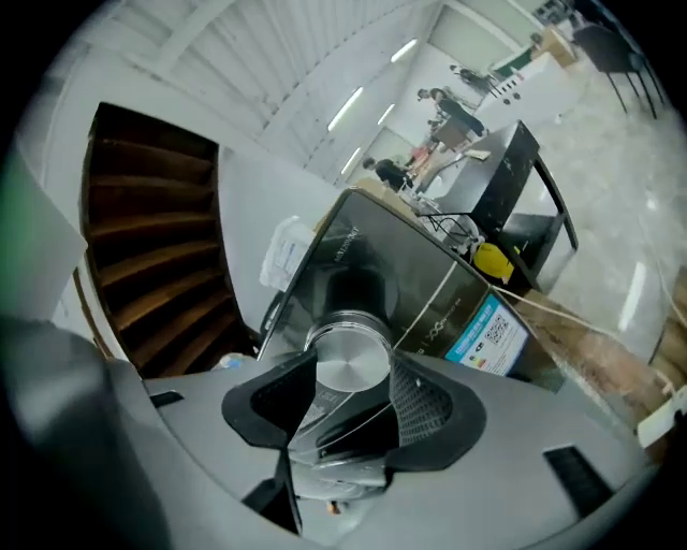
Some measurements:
<question>Looking at this photo, is the spot at <230, 218> or the spot at <346, 360> farther from where the picture was taken?</question>
<answer>the spot at <230, 218></answer>
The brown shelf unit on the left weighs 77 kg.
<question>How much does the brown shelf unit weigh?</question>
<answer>77 kg</answer>
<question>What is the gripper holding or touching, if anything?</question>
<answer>A round, silver metal object</answer>
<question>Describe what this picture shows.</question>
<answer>A fisheye view from a gripper shows its black fingers around a round metal object above a dark glossy surface, in a white-walled room with an empty brown shelf and people working in the background.</answer>
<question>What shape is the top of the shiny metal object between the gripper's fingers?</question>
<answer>Round</answer>
